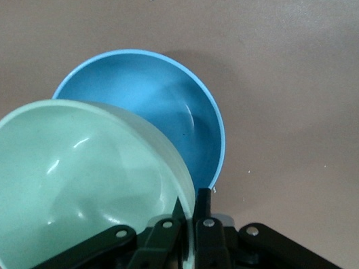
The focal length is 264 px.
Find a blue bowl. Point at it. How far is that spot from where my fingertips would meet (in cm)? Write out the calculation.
Where the fingertips would meet: pixel (194, 202), depth ≈ 16.4 cm
Blue bowl: pixel (156, 99), depth ≈ 22.8 cm
Forward = object depth - fingertip depth = 22.8 - 16.4 = 6.4 cm
Right of the fingertips ≈ -3.7 cm
Down from the fingertips ≈ -6.6 cm
Straight-line distance = √(forward² + right² + down²) = √(6.4² + (-3.7)² + (-6.6)²) = 9.9 cm
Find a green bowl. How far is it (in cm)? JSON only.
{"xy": [75, 180], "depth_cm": 17.8}
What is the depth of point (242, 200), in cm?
25.4
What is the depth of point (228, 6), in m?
0.226
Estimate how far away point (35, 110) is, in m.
0.140
